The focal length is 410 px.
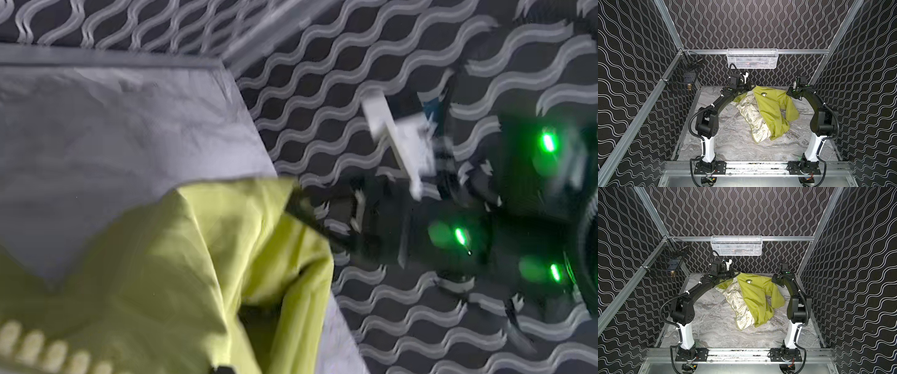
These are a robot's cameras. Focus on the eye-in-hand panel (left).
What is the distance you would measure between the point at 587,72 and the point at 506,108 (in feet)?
0.291

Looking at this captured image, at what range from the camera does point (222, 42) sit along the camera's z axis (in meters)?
0.639

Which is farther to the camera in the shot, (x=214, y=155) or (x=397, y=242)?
(x=214, y=155)

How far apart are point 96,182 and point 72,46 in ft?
0.532

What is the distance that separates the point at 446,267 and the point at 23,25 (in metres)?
0.427

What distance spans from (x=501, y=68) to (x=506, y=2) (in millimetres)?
80

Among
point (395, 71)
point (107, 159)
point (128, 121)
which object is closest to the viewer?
point (107, 159)

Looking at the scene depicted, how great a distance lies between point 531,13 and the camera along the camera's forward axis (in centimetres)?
58.6

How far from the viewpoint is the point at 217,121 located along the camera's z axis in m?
0.609

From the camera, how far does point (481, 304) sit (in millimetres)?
676

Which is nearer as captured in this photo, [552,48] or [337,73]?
[552,48]

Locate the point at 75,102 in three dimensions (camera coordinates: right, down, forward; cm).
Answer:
(-23.2, -8.2, 38.8)

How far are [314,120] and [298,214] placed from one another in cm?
37.7

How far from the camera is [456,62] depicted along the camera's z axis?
2.063 ft

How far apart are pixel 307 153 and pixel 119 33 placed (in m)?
0.384

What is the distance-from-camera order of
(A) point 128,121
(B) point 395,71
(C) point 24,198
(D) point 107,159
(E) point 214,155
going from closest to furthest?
(C) point 24,198 < (D) point 107,159 < (A) point 128,121 < (E) point 214,155 < (B) point 395,71

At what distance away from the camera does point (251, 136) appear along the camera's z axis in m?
0.680

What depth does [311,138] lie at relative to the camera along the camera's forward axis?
0.734 m

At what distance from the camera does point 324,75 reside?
70.7cm

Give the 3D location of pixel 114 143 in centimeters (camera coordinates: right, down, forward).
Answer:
(-20.0, -4.4, 41.4)

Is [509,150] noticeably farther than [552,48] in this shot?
No

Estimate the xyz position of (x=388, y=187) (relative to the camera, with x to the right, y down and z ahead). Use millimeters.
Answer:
(66, -1, 345)

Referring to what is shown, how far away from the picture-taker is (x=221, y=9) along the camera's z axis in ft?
1.795
